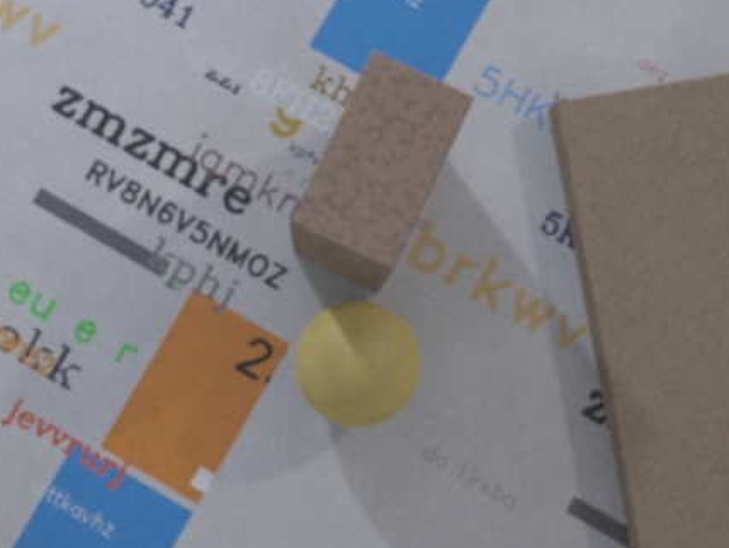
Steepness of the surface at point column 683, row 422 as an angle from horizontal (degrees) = 0°
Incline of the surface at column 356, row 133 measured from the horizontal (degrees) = 0°
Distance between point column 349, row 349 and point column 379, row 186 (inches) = 2 in
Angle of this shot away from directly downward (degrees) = 6°
